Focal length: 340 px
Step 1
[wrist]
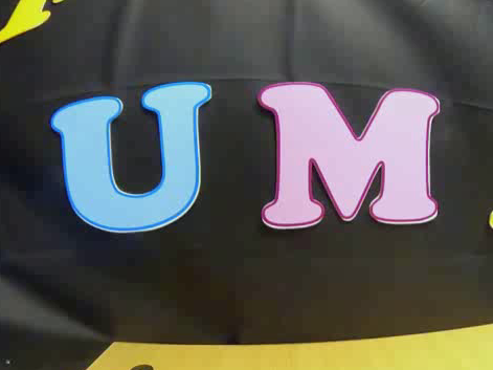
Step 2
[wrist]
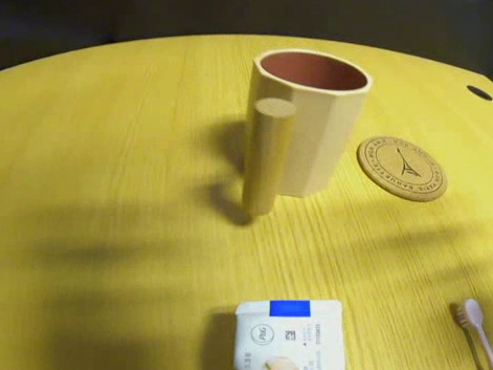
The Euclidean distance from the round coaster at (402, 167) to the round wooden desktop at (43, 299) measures 320mm.
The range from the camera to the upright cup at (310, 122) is 200mm.
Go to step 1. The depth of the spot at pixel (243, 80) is 618mm.
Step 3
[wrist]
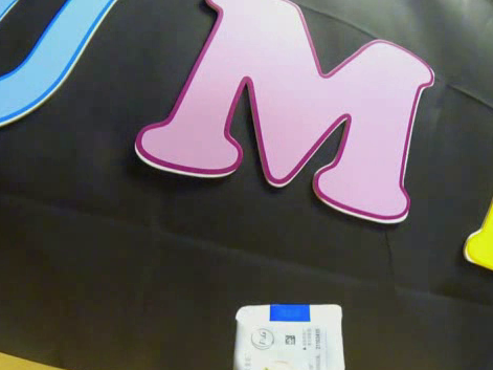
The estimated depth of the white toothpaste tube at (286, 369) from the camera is 102mm.
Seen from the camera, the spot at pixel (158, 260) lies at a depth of 368mm.
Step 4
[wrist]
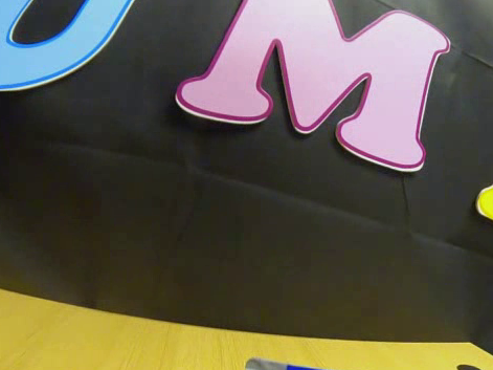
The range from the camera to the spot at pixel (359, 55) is 429mm.
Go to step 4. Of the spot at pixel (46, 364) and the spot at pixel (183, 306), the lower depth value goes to the spot at pixel (46, 364).
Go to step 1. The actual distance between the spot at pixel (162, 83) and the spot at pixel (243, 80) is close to 154mm.
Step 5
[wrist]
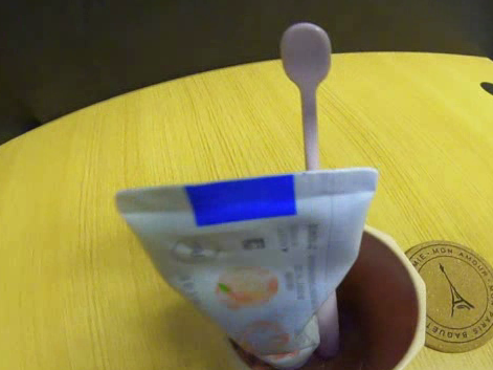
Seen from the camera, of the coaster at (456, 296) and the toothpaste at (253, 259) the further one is the coaster.
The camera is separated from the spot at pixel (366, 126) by 321mm.
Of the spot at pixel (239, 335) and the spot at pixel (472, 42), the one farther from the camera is the spot at pixel (472, 42).
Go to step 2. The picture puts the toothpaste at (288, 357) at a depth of 110mm.
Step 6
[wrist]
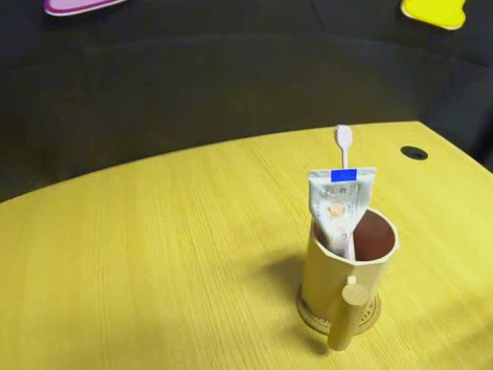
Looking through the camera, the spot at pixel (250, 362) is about 262mm away.
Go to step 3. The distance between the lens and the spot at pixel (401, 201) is 422mm.
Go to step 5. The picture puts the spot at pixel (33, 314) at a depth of 204mm.
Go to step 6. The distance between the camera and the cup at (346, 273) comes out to 241mm.
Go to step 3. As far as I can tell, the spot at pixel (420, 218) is 431mm from the camera.
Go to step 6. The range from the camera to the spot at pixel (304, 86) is 539mm.
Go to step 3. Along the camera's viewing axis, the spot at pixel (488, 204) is 463mm out.
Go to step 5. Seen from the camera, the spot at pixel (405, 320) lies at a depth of 104mm.
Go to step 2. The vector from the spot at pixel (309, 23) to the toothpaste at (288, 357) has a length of 573mm.
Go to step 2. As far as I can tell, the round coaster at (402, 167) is 294mm from the camera.
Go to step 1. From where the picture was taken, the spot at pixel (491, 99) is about 588mm away.
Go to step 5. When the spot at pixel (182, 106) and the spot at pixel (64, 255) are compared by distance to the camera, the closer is the spot at pixel (64, 255).
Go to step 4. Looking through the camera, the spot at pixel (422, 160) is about 457mm away.
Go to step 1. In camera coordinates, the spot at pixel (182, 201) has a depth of 632mm.
